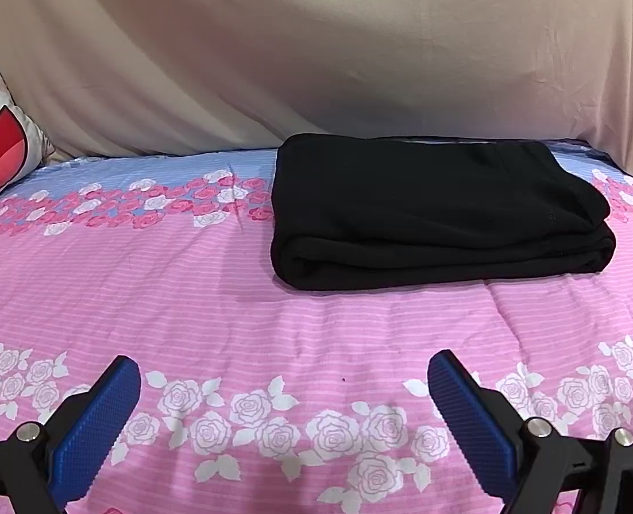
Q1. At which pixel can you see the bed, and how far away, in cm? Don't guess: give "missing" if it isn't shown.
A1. (226, 292), 24.5 cm

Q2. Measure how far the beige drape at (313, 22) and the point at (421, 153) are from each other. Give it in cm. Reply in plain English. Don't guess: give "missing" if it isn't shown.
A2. My estimate is 18.4 cm.

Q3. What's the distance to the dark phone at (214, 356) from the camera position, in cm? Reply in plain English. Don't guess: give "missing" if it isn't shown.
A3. missing

